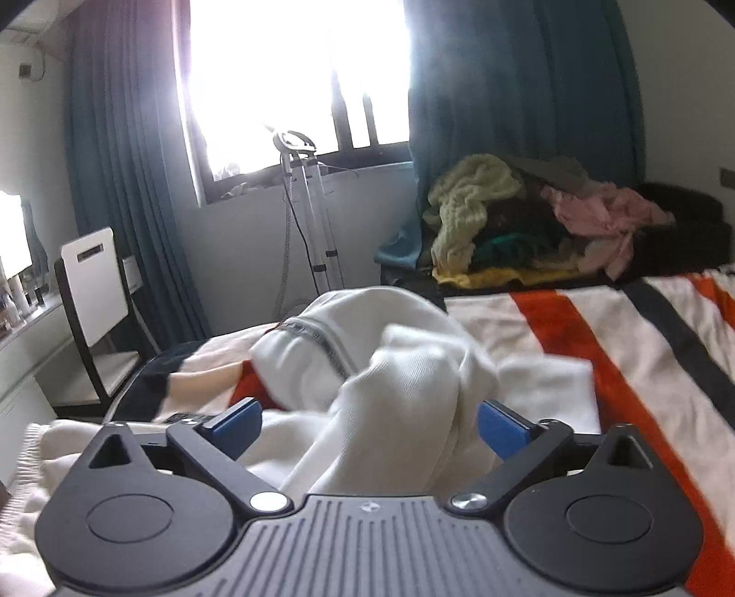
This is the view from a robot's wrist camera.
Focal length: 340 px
Of the two, the spot at <489, 86> and the spot at <580, 226>, the one nearest the camera is the spot at <580, 226>.
The distance between the lens and the spot at <242, 299> is 1.7 m.
The distance between the camera and the spot at <509, 60> comes out to 1.2 m.
From the viewpoint of this photo, the spot at <200, 72> is 1.3 m away.
The spot at <539, 258> sits 1.1 m from the camera.
The distance from the camera to the spot at <152, 167> is 1.3 m.
From the spot at <580, 226> to the spot at <539, 258> it is 0.2 m.
distance from the spot at <200, 72> to the spot at <489, 86> is roughly 1.5 m
